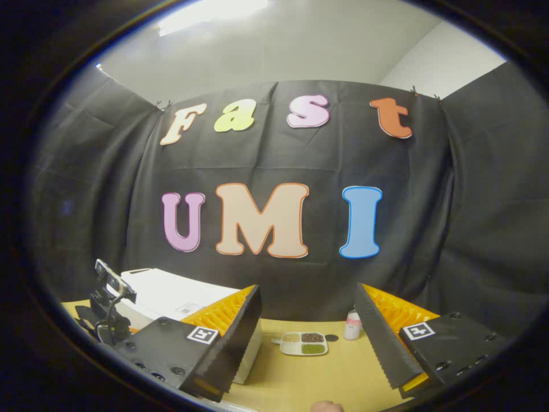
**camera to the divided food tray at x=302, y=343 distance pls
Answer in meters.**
0.455 m

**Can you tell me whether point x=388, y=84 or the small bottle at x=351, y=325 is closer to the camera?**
the small bottle at x=351, y=325

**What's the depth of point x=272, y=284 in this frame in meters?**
0.663 m

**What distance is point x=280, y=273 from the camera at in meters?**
0.661 m

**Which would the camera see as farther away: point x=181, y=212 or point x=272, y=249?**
point x=181, y=212

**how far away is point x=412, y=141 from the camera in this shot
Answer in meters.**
0.593 m

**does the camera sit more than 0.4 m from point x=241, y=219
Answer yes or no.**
yes

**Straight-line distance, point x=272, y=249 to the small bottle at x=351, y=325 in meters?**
0.435 m

